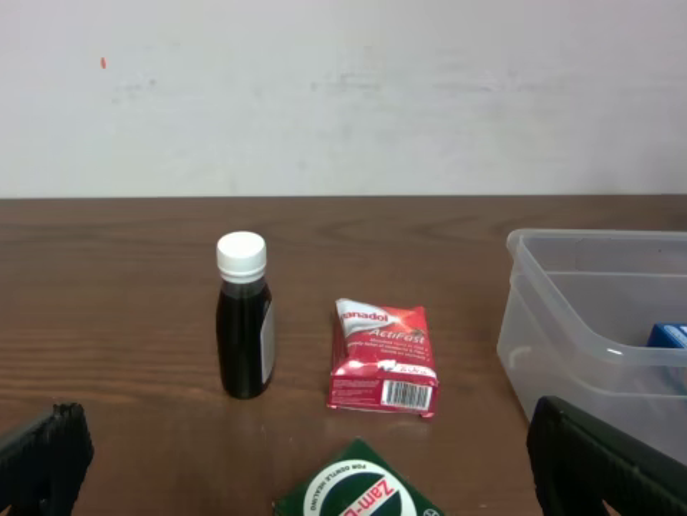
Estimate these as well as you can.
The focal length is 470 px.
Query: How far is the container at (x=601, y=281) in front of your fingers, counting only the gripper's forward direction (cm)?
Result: 20.0 cm or so.
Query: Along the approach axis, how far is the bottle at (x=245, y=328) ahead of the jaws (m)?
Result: 0.171 m along the approach axis.
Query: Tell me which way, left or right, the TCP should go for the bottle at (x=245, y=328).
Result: For the bottle at (x=245, y=328), it's left.
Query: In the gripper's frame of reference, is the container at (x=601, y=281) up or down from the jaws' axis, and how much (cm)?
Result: Move 7.7 cm down.
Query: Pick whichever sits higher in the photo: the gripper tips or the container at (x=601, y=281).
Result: In the photo, the container at (x=601, y=281) appears higher than the gripper tips.
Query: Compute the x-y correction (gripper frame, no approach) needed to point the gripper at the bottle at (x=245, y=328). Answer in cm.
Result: Move 3.2 cm left and 9.5 cm down.
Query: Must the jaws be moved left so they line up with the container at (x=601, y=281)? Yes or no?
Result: no
